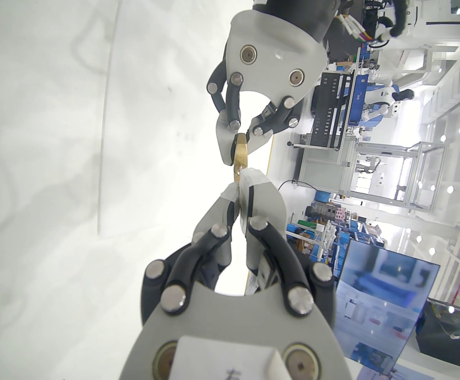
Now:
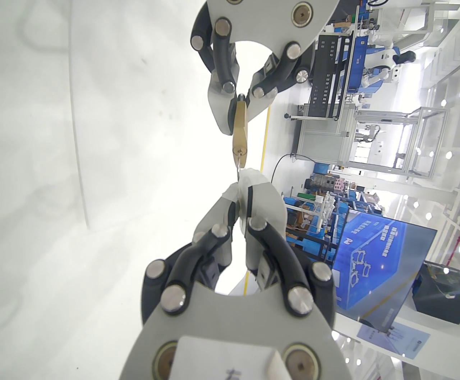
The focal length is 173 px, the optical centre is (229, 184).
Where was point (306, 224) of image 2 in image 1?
[306, 253]
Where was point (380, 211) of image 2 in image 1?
[382, 244]
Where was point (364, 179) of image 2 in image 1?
[366, 209]
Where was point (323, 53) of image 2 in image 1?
[326, 89]
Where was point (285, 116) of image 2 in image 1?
[288, 143]
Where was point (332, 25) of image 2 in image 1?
[334, 63]
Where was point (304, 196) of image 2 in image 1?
[304, 223]
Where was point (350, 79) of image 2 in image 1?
[351, 113]
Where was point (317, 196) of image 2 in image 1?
[317, 224]
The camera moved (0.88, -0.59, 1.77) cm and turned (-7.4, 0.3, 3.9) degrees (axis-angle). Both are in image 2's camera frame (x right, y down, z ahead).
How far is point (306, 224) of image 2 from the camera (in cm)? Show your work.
In image 1: (306, 253)
Lens distortion: small
With the camera's turn undone = (306, 253) rotated by (7.4, -0.3, -3.9) degrees = (305, 223)
Shift in x = 305 - 306 = -1 px, too small to triangulate
Depth by eye ≈ 301.7 cm
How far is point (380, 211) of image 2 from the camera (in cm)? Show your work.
In image 1: (382, 244)
Lens distortion: too large to triangulate
Depth by eye ≈ 434.8 cm
